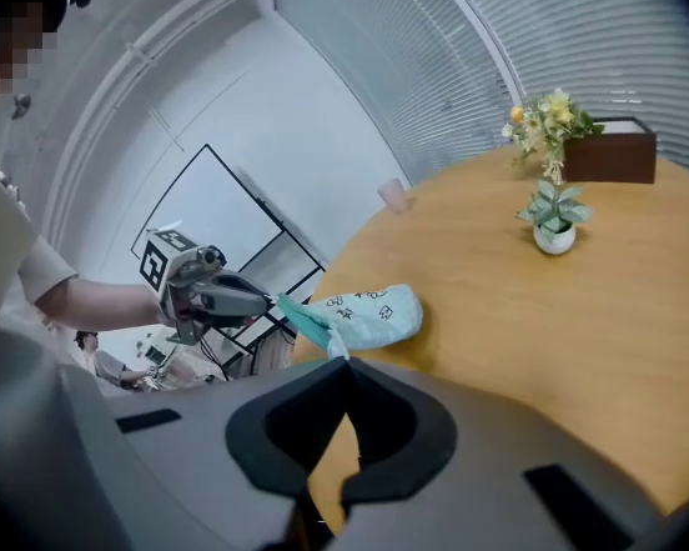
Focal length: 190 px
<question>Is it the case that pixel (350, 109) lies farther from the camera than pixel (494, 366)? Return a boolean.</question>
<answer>True</answer>
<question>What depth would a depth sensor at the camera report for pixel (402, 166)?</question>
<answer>1483 mm</answer>
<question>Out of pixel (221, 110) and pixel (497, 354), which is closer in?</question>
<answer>Pixel (497, 354)</answer>
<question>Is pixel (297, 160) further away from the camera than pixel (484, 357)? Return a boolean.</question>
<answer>True</answer>
